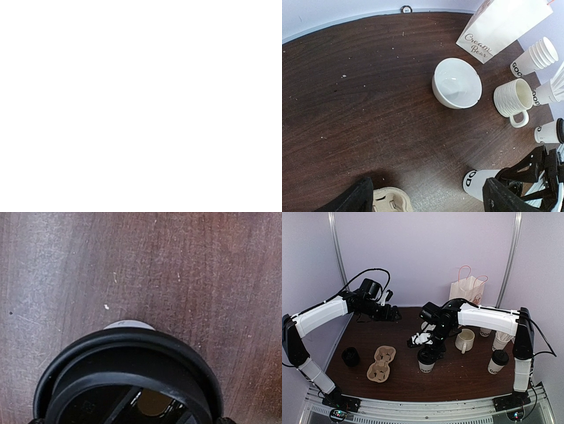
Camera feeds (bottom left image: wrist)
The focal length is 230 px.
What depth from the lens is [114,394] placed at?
3.28 inches

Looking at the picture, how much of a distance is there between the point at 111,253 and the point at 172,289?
0.063m

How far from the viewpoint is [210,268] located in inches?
8.05

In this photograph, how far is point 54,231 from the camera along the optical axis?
18.7 centimetres

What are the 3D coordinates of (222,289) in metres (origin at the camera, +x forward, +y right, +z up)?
(0.208, 0.077, 0.027)

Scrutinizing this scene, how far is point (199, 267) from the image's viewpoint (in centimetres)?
20.3

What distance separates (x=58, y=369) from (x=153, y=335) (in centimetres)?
4.2

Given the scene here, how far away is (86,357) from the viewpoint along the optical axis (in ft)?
0.288

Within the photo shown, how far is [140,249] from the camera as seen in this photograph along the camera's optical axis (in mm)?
197

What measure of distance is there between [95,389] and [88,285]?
13.0cm

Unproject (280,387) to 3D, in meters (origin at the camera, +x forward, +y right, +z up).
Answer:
(0.227, 0.164, -0.082)

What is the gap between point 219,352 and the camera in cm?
21.4

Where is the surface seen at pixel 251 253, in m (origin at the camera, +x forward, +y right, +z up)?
(0.207, 0.111, 0.063)

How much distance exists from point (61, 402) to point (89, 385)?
0.014m

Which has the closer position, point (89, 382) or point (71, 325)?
point (89, 382)

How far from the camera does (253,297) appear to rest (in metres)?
0.212

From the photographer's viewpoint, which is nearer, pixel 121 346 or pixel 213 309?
pixel 121 346

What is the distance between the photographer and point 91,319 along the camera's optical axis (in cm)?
19.9

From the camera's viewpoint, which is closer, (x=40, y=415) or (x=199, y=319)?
(x=40, y=415)

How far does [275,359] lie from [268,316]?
51 millimetres

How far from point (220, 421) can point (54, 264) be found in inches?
6.94
